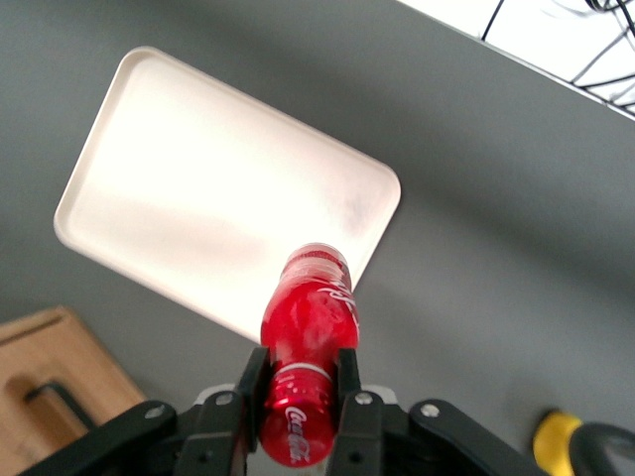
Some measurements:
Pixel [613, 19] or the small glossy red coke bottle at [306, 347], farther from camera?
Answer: pixel [613, 19]
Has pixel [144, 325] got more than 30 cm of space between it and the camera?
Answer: Yes.
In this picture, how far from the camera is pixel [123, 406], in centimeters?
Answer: About 46.6 cm from the camera.
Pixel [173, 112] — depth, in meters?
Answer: I'd say 0.477 m.
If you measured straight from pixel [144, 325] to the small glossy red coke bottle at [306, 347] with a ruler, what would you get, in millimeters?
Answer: About 429 mm.
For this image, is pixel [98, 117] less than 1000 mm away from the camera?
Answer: Yes.
